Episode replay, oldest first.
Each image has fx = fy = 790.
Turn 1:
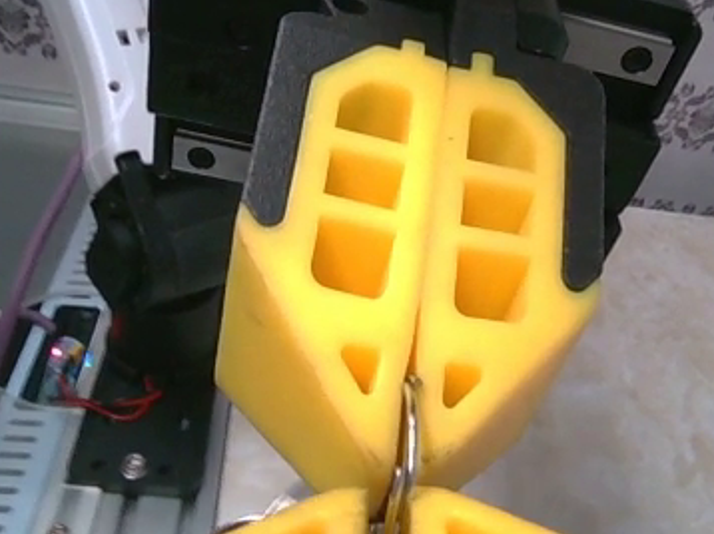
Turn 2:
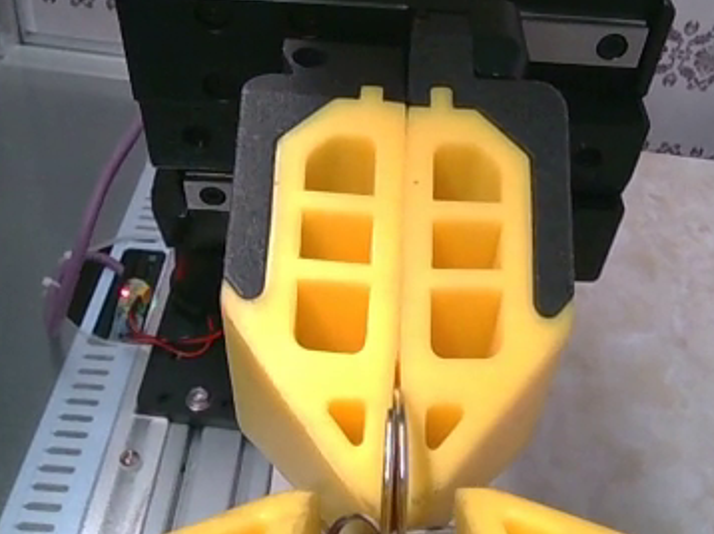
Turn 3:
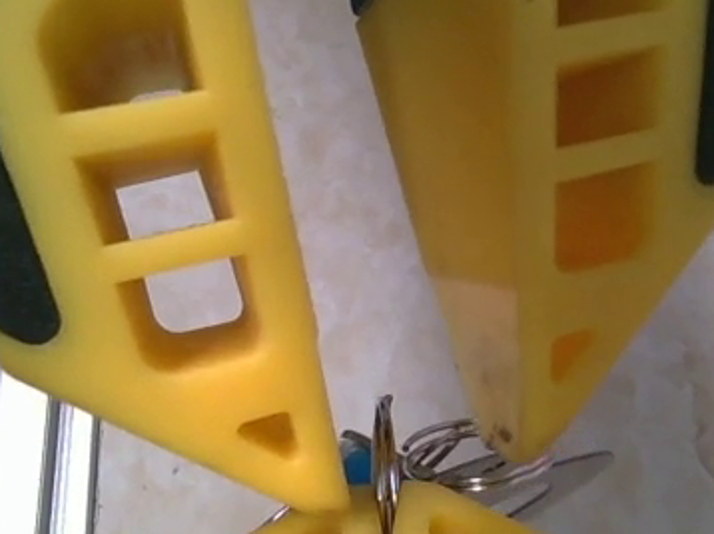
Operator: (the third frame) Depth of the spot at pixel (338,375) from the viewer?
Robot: Approximately 13.8 inches.
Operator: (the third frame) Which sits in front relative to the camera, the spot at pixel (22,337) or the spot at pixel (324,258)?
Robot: The spot at pixel (22,337) is in front.
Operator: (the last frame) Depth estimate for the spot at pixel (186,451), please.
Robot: Roughly 2.9 inches from the viewpoint.
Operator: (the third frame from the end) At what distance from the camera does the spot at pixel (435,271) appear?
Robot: About 4.1 inches.
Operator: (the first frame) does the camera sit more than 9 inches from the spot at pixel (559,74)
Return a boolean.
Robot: false
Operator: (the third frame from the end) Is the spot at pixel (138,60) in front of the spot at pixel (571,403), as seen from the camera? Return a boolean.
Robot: true
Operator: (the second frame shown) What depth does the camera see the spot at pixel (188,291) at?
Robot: 18.9 inches, roughly.
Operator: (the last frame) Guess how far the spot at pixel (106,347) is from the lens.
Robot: Roughly 2.6 inches.
